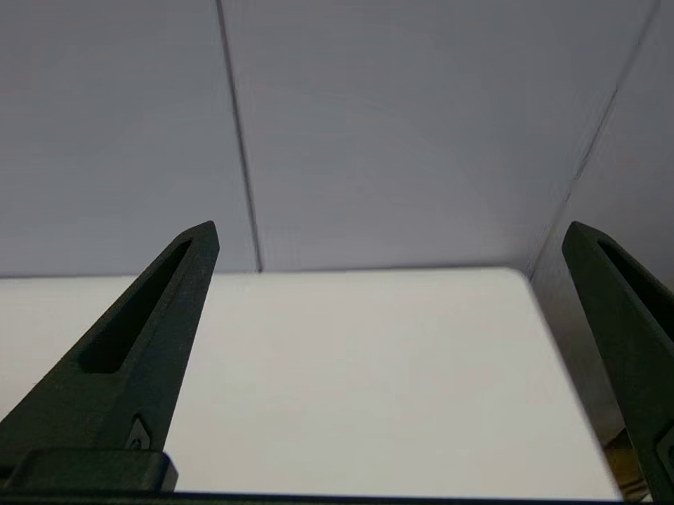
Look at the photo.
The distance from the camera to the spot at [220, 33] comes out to 418 millimetres.
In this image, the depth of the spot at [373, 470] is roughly 441 millimetres.
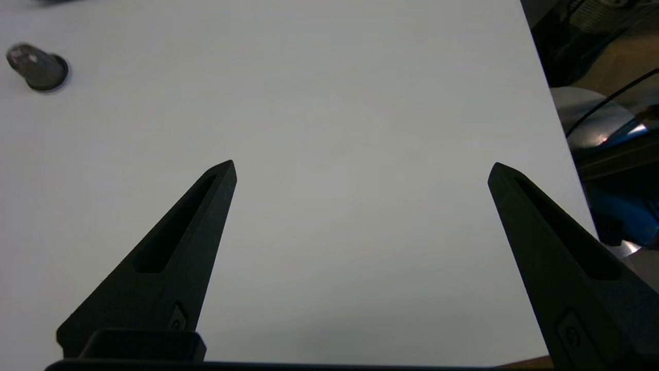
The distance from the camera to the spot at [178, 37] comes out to 296 millimetres.
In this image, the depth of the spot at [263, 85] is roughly 290 millimetres.
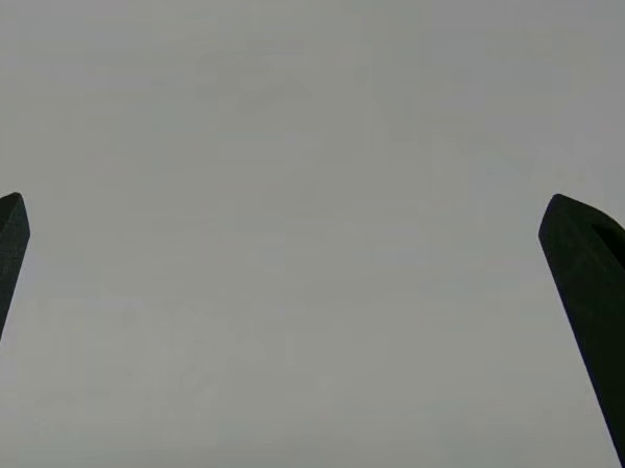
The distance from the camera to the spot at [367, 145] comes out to 254 millimetres.
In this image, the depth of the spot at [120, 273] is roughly 214 millimetres.
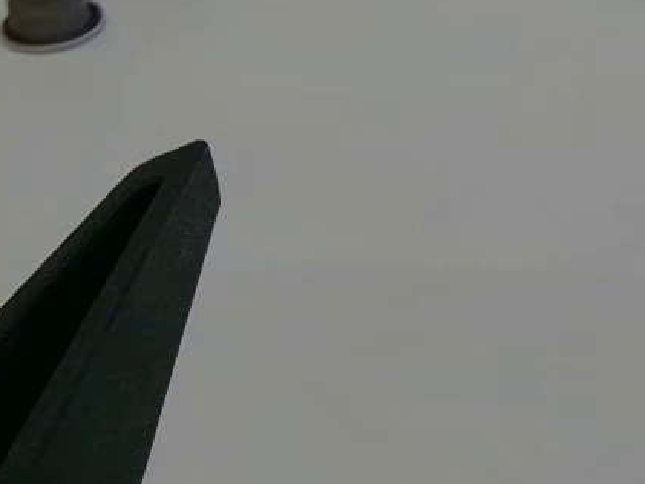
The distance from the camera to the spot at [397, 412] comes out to 228 millimetres.
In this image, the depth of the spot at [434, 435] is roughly 222 millimetres.
